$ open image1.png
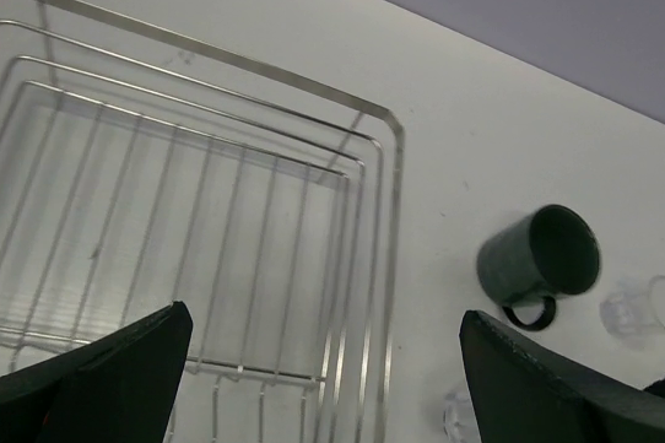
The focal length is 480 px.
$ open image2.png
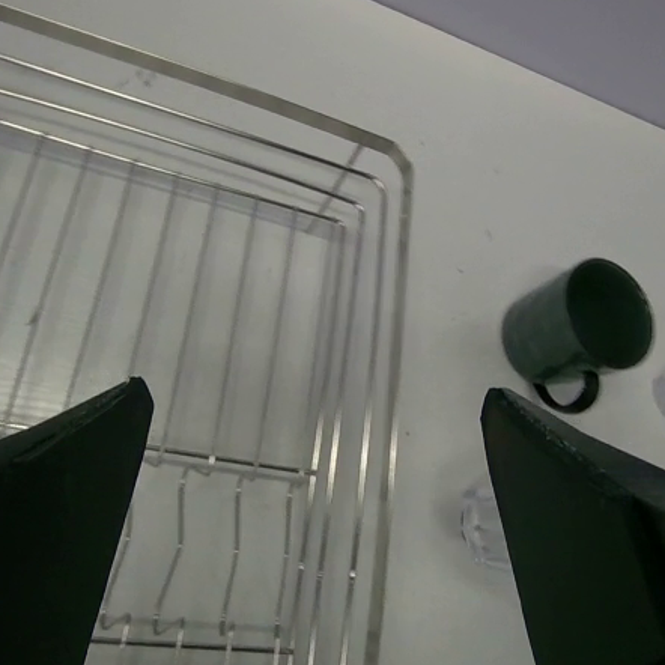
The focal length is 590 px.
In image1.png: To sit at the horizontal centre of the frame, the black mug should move left.
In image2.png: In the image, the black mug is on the right.
